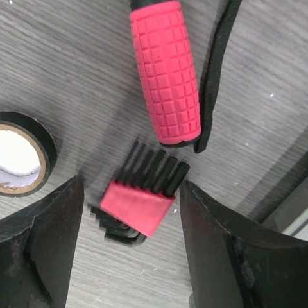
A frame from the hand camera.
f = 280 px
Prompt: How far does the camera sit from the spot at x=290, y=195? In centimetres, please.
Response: Depth: 15.1 cm.

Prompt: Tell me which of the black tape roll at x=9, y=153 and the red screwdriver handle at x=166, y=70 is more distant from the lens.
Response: The farther one is the black tape roll.

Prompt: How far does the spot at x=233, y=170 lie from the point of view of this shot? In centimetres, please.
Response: It's 14.9 cm away.

